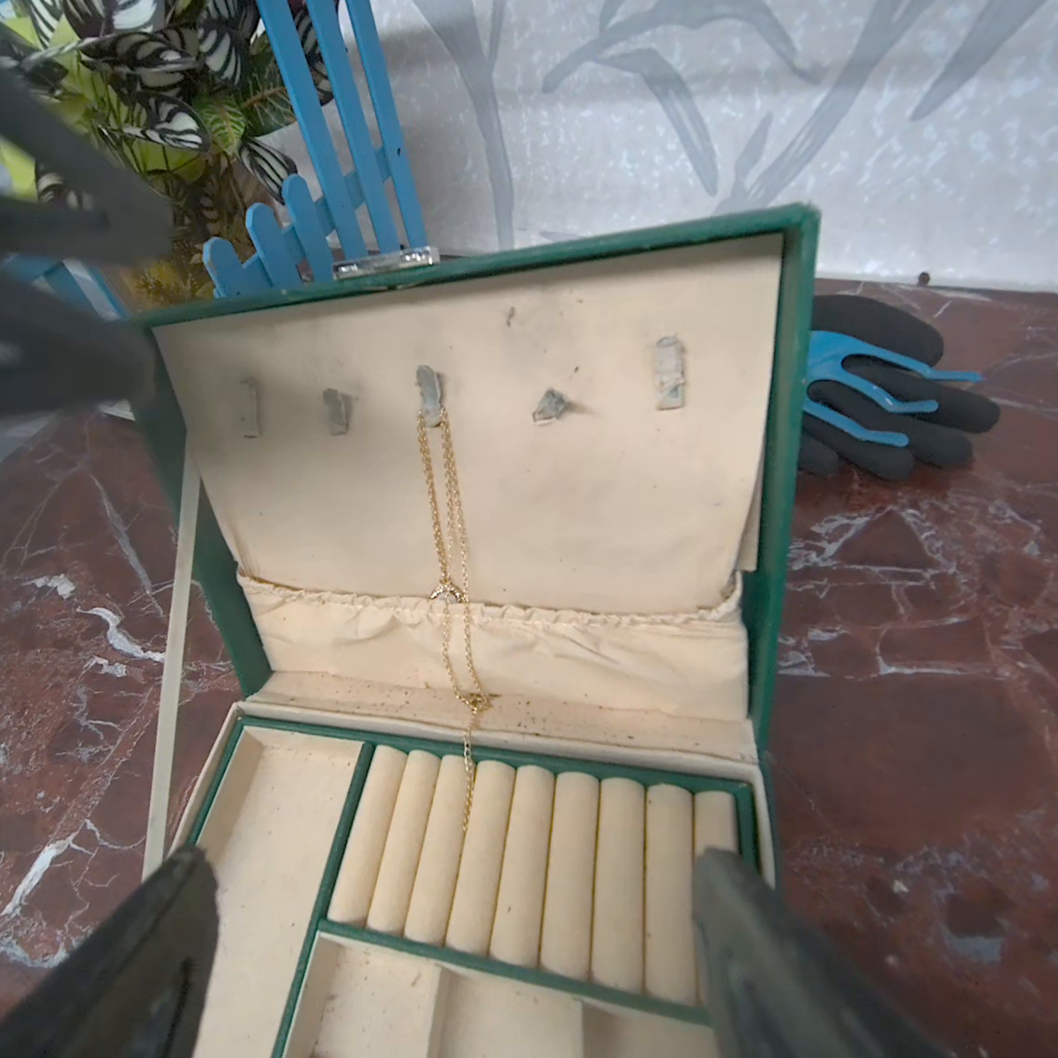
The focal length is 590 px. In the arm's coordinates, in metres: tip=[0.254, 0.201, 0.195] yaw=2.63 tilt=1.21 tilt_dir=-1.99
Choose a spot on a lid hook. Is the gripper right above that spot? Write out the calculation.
Lid hook: at (428, 394)
Where the gripper would land: (557, 994)
Error right in the image: about -0.015 m
Error up in the image: about 0.150 m
Image right, in the arm's axes = (cos(yaw), sin(yaw)) = (cos(2.63), sin(2.63)) = (-0.872, 0.490)
Image up, in the arm's axes = (-sin(yaw), cos(yaw)) = (-0.490, -0.872)
Move = error right * image right + error up * image up = -0.015 * (-0.872, 0.490) + 0.150 * (-0.490, -0.872) = (-0.060, -0.138) m
Goal = tip + move = (0.254, 0.201) + (-0.060, -0.138) = (0.194, 0.063) m
Distance to move = sqrt((-0.060)^2 + (-0.138)^2) = 0.150 m
Lined up (within 0.02 m)? 0.150 >= 0.02, so no
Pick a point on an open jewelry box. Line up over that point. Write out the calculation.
Open jewelry box: at (790, 460)
Where the gripper would land: (557, 994)
Error right in the image: about 0.095 m
Error up in the image: about 0.113 m
Image right, in the arm's axes = (cos(yaw), sin(yaw)) = (cos(2.63), sin(2.63)) = (-0.872, 0.490)
Image up, in the arm's axes = (-sin(yaw), cos(yaw)) = (-0.490, -0.872)
Move = error right * image right + error up * image up = 0.095 * (-0.872, 0.490) + 0.113 * (-0.490, -0.872) = (-0.138, -0.052) m
Goal = tip + move = (0.254, 0.201) + (-0.138, -0.052) = (0.116, 0.149) m
Distance to move = sqrt((-0.138)^2 + (-0.052)^2) = 0.147 m
Lined up to begin with (within 0.02 m)? 0.147 >= 0.02, so no
